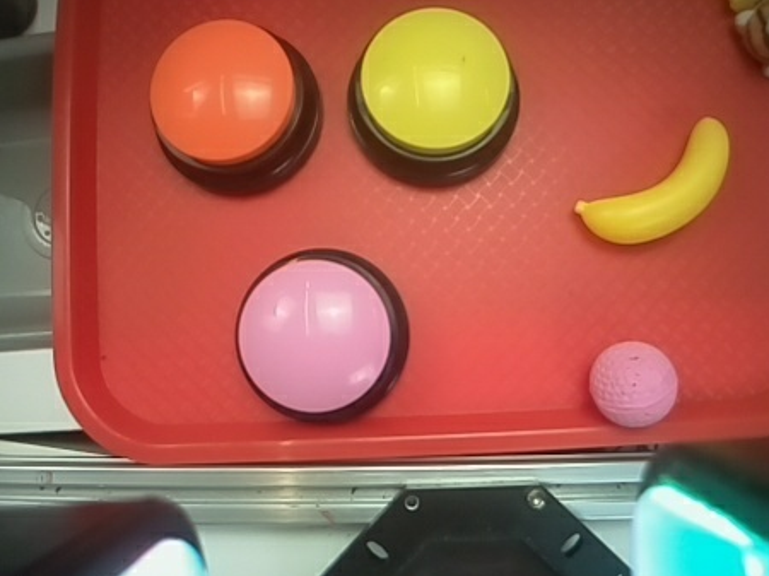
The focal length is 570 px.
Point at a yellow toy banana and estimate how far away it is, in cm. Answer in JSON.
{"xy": [660, 190], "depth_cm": 27.1}
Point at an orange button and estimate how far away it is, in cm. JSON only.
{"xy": [224, 93], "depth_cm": 25.2}
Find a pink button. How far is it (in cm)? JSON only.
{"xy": [315, 330], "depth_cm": 25.5}
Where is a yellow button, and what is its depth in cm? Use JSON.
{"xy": [436, 82], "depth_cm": 25.4}
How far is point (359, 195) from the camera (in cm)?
29.0
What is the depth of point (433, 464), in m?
0.280
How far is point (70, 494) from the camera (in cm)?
28.4
